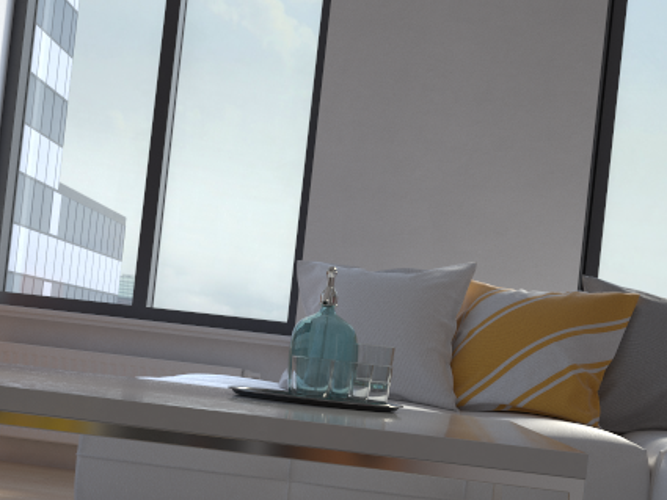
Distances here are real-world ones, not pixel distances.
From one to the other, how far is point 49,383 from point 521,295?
217 centimetres

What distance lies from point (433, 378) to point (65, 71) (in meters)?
2.56

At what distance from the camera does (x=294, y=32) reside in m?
5.71

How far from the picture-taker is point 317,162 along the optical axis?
17.0 ft

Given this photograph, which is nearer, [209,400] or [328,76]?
[209,400]

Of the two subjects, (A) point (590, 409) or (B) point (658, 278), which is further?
(B) point (658, 278)

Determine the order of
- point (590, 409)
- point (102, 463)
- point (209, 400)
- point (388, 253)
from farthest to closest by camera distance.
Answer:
point (388, 253), point (590, 409), point (102, 463), point (209, 400)

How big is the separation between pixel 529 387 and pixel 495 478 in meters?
2.03

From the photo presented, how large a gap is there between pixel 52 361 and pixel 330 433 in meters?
3.55

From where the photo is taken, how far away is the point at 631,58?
565 centimetres

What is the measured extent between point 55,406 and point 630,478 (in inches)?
70.4

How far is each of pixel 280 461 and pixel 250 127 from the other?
2.61m

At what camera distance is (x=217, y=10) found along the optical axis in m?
5.73

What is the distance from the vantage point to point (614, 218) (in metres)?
5.60

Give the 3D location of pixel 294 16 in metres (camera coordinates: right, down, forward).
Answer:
(-0.16, -0.95, 5.71)

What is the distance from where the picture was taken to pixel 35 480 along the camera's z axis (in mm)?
4725

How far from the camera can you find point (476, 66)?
5.20 meters

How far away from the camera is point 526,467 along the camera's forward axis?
1.81 metres

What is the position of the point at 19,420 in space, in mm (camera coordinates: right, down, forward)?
(-422, 230, 1838)

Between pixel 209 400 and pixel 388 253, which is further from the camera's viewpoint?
pixel 388 253

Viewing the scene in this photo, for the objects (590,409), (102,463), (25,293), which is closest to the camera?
(102,463)

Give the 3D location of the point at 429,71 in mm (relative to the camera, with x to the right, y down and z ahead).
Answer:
(347, -655, 5201)

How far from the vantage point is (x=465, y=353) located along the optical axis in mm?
3960
